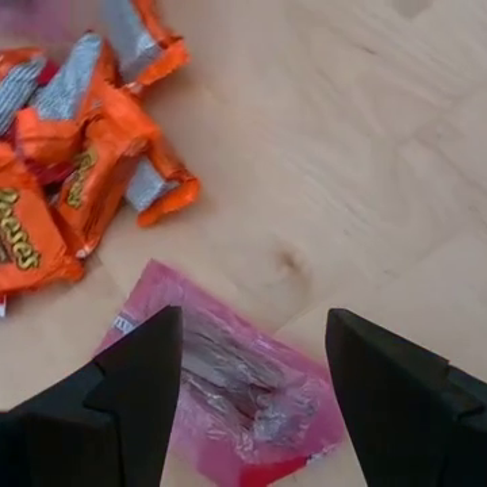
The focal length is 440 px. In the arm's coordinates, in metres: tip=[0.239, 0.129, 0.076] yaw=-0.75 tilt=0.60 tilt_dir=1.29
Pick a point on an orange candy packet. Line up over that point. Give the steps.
Orange candy packet: at (149, 46)
Where the gripper would land: (301, 321)
Gap right in the image ≈ -0.068 m
Gap up in the image ≈ 0.133 m
Image right, in the arm's axes = (cos(yaw), sin(yaw)) = (cos(-0.75), sin(-0.75)) = (0.732, -0.682)
Image up, in the arm's axes = (-sin(yaw), cos(yaw)) = (0.682, 0.732)
Move = gap right * image right + gap up * image up = -0.068 * (0.732, -0.682) + 0.133 * (0.682, 0.732) = (0.041, 0.144) m
Target = tip + move = (0.239, 0.129) + (0.041, 0.144) = (0.280, 0.273) m
Length of the move = sqrt(0.041^2 + 0.144^2) = 0.150 m
Already lined up (within 0.02 m)? 0.150 >= 0.02, so no
